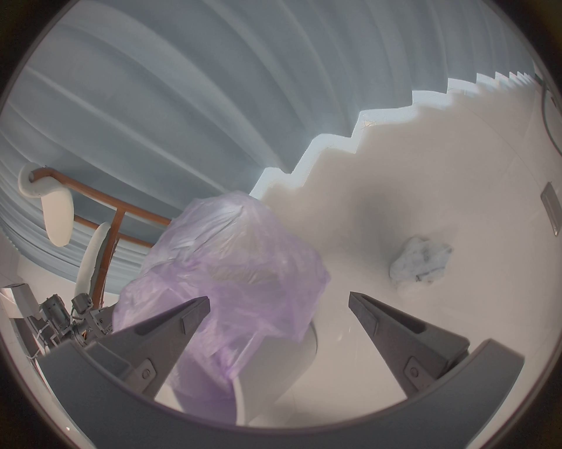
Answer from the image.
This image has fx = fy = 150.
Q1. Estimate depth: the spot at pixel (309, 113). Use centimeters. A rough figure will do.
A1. The spot at pixel (309, 113) sits about 39 cm away.

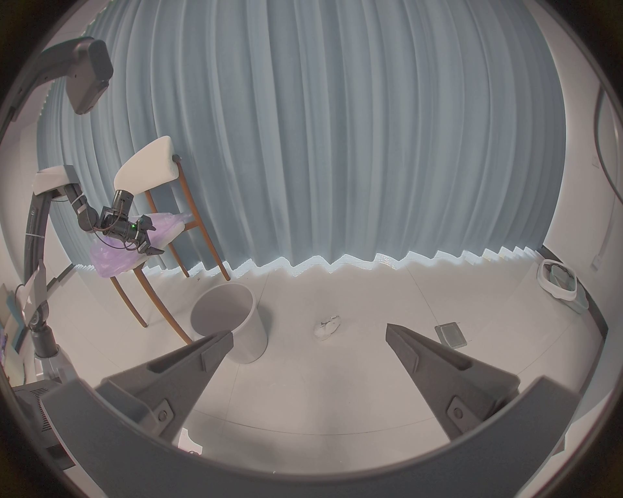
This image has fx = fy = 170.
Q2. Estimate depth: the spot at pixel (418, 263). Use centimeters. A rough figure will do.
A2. The spot at pixel (418, 263) sits about 90 cm away.

